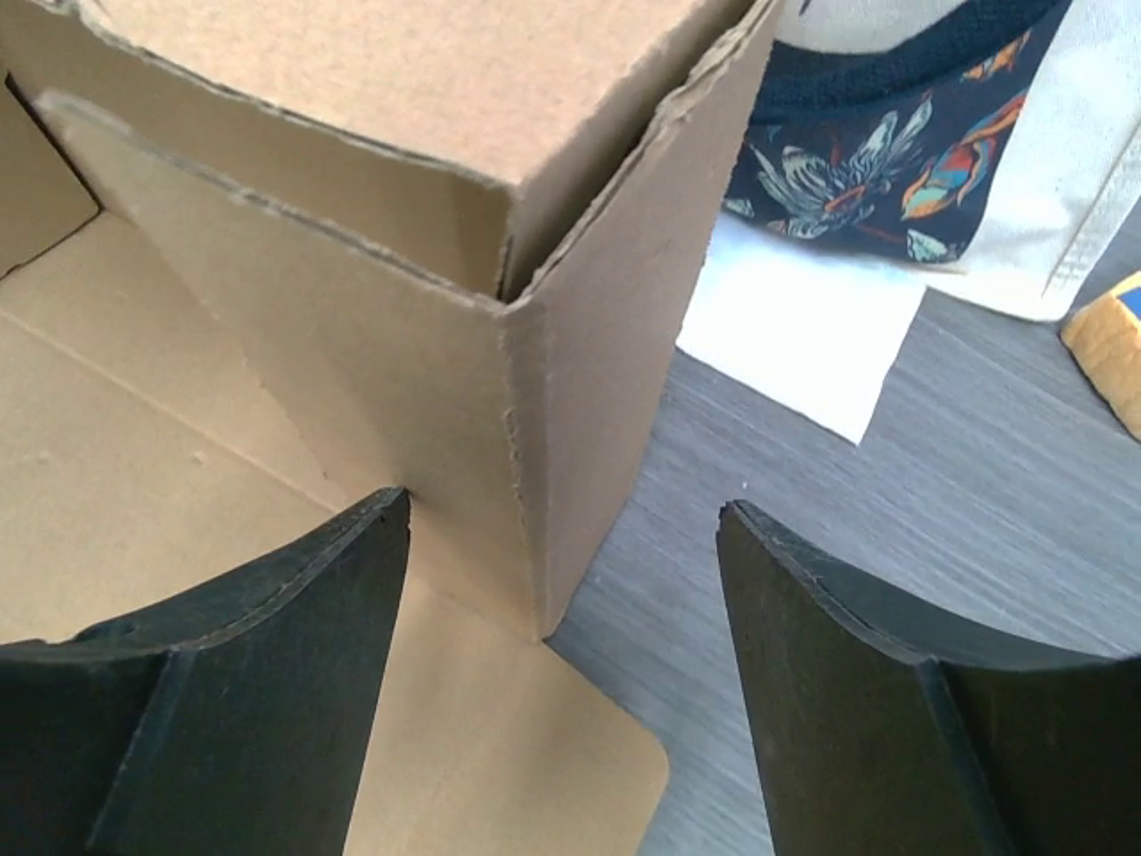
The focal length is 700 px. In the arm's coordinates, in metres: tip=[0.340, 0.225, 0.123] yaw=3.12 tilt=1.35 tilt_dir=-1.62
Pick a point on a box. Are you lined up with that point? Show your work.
Box: at (441, 218)
Spot straight below the gripper: (560, 511)
Error right in the image: about -0.021 m
Error up in the image: about -0.003 m
Image right, in the arm's axes = (cos(yaw), sin(yaw)) = (cos(3.12), sin(3.12)) = (-1.000, 0.022)
Image up, in the arm's axes = (-sin(yaw), cos(yaw)) = (-0.022, -1.000)
Move = error right * image right + error up * image up = -0.021 * (-1.000, 0.022) + (-0.003) * (-0.022, -1.000) = (0.021, 0.003) m
Target = tip + move = (0.340, 0.225) + (0.021, 0.003) = (0.361, 0.228) m
Length of the move = sqrt(0.021^2 + 0.003^2) = 0.021 m
Lined up (within 0.02 m)? 0.021 >= 0.02, so no
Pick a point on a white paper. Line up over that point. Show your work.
White paper: at (806, 325)
Spot straight below the gripper: (560, 511)
Error right in the image: about 0.117 m
Error up in the image: about 0.128 m
Image right, in the arm's axes = (cos(yaw), sin(yaw)) = (cos(3.12), sin(3.12)) = (-1.000, 0.022)
Image up, in the arm's axes = (-sin(yaw), cos(yaw)) = (-0.022, -1.000)
Move = error right * image right + error up * image up = 0.117 * (-1.000, 0.022) + 0.128 * (-0.022, -1.000) = (-0.120, -0.125) m
Target = tip + move = (0.340, 0.225) + (-0.120, -0.125) = (0.220, 0.100) m
Length of the move = sqrt((-0.120)^2 + (-0.125)^2) = 0.173 m
Lined up already (within 0.02 m)? 0.173 >= 0.02, so no
